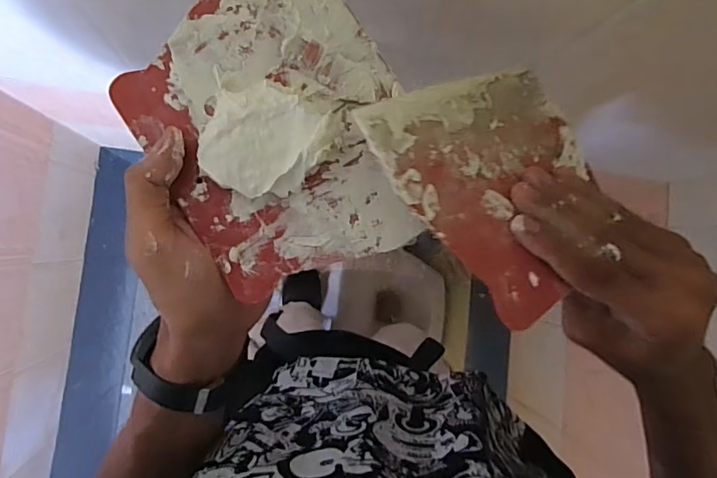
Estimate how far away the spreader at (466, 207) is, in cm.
28.6
